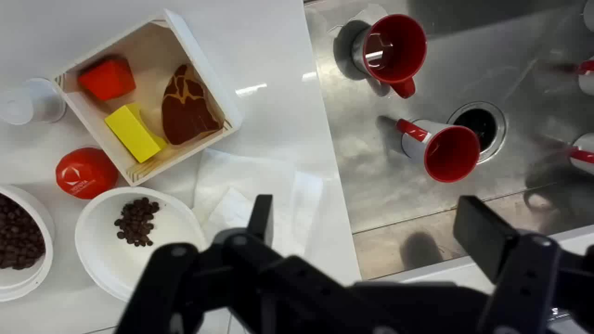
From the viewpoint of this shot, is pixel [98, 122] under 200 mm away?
no
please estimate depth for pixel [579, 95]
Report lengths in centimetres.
61.2 cm
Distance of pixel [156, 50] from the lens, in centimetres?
37.7 cm
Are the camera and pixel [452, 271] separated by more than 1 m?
no
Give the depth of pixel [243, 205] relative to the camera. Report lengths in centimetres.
41.6 cm
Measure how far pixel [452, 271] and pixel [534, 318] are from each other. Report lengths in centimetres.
50.9 cm
